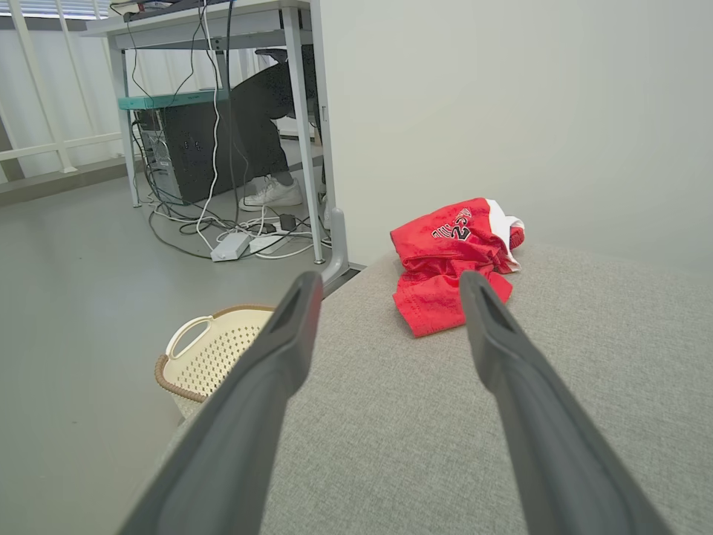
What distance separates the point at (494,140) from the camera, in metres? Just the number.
0.731

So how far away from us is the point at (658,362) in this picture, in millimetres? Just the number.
258

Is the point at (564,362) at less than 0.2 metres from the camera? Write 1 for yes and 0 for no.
0

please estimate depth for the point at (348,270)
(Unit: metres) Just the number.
1.132

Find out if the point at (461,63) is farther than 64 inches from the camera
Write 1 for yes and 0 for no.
0

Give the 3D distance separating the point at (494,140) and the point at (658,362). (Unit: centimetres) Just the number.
58.9

